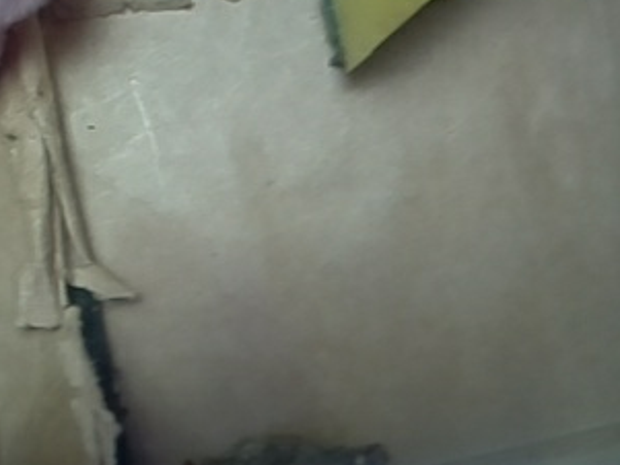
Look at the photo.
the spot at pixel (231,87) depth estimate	12cm
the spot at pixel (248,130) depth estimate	12cm
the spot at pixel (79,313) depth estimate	11cm
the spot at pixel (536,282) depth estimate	13cm
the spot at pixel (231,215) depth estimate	12cm
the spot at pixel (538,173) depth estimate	13cm
